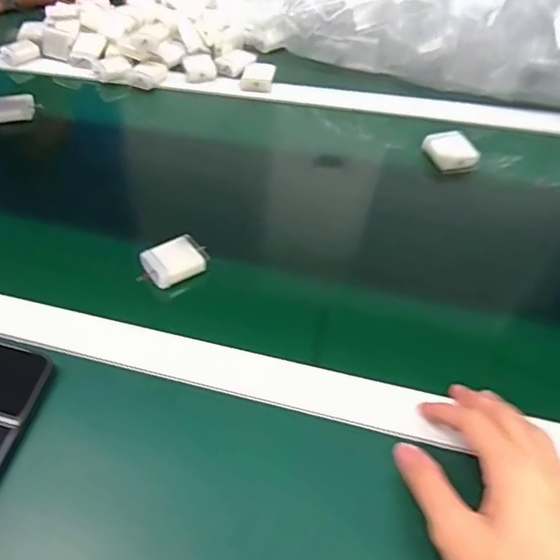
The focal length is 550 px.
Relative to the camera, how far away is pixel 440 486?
1.216 ft

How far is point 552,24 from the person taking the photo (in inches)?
28.35

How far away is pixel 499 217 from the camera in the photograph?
907 millimetres

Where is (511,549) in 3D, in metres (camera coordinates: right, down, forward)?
(0.118, 0.144, 0.330)

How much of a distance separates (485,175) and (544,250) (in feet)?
0.45

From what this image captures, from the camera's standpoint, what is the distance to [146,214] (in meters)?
1.98

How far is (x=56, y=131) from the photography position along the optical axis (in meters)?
1.25

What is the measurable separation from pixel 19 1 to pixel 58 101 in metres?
0.35

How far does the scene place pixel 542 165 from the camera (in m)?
0.82

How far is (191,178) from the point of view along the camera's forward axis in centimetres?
189.6

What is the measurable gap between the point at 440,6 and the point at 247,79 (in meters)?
0.25

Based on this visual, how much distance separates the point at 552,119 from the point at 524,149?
0.08 metres

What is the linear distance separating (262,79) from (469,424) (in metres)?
0.52

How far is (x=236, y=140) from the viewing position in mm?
1837

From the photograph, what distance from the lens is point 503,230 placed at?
2.993 feet

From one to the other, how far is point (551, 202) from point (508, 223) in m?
0.07

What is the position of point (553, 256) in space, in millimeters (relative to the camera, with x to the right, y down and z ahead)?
(375, -37, 877)

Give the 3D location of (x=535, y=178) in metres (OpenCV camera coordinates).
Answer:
(0.339, -0.144, 0.838)
